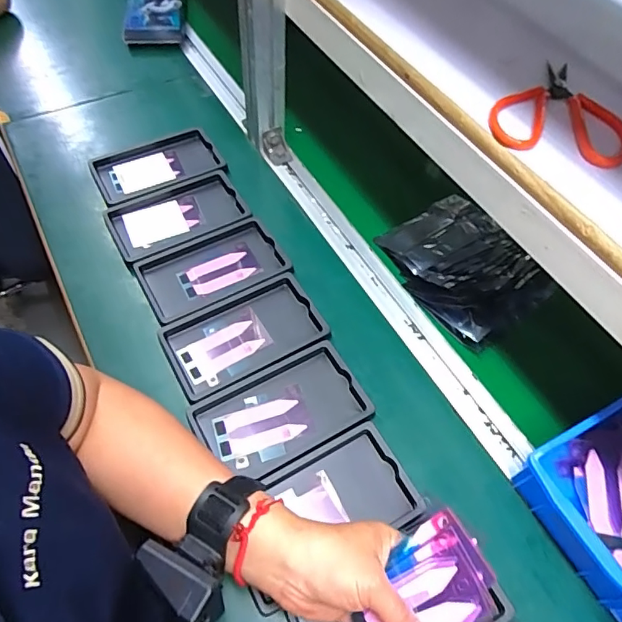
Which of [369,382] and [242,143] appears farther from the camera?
[242,143]

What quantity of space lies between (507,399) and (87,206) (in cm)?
53.1

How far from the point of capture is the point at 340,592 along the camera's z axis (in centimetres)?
31.6

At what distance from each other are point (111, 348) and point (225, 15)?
0.642 meters

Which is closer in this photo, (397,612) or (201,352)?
(397,612)

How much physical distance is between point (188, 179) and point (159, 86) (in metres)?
0.216

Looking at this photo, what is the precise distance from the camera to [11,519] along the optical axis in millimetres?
240

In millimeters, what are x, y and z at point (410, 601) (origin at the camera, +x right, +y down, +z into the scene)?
(69, 201, 341)

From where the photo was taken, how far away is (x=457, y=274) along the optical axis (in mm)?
542

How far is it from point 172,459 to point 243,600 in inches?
5.12

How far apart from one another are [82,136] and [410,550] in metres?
0.653

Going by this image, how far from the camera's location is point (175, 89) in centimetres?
74.3

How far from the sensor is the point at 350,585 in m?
0.315

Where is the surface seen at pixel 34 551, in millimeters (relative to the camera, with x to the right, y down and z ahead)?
(-137, 119, 244)

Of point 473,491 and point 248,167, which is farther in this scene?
point 248,167

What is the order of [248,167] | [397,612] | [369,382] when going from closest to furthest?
[397,612]
[369,382]
[248,167]

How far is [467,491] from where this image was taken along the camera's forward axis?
1.483 feet

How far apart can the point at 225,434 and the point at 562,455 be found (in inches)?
12.49

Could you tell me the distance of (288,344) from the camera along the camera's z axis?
51.1 centimetres

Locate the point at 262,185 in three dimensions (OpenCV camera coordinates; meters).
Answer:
(-0.064, -0.166, 0.653)

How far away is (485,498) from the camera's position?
44.8 cm

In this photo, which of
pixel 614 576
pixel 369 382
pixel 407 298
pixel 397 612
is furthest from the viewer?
pixel 407 298

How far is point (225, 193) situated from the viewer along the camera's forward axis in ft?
2.089
